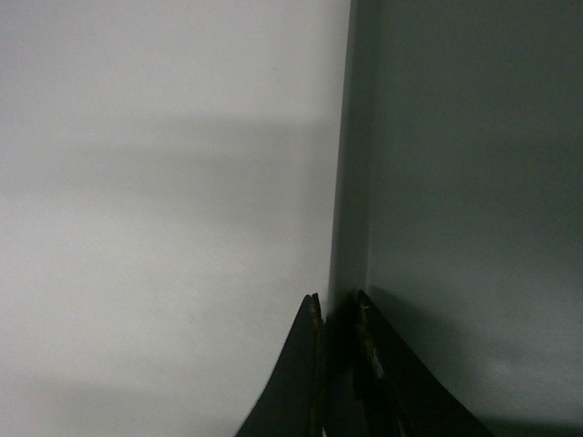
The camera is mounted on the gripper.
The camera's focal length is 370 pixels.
Question: Say which is more distant from the camera: the counter seen at (165,182) or the spot at pixel (400,359).
Answer: The counter seen at (165,182).

Question: What's the distance between the spot at pixel (200,25) and the counter seen at (165,182) (cm)? A rough figure will do.
Answer: 6 centimeters.

Question: Can you tell if the spot at pixel (209,240) is closer to the camera than the spot at pixel (502,401)? (yes/no)
Answer: No.

Question: Length of the straight line joining the spot at pixel (168,344) and the spot at pixel (443,136) (cm)? A rough figure will do.
Answer: 11 centimeters.

